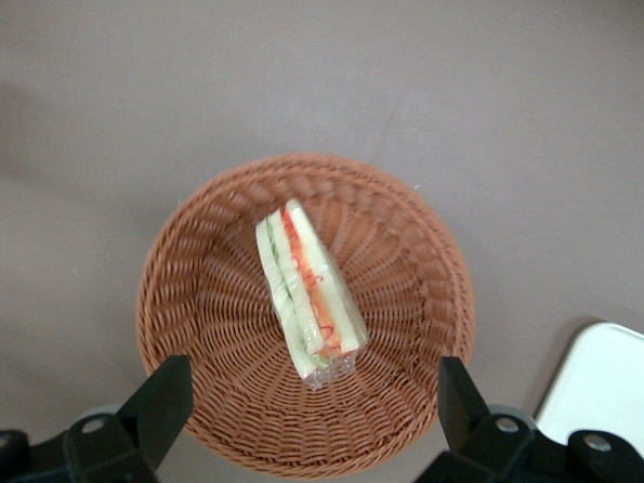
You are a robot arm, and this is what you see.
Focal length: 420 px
the sandwich at (x=309, y=294) offset from the jaw tips along pointing direction - 0.145m.
the basket at (x=217, y=288) offset from the jaw tips along pointing direction - 0.229m.
the tray at (x=639, y=396) offset from the jaw tips along pointing direction - 0.244m.
finger alignment to the tray at (x=639, y=396) - Right: 0.315m / down: 0.165m.
lateral move to align with the sandwich at (x=309, y=294) - Left: 0.017m.
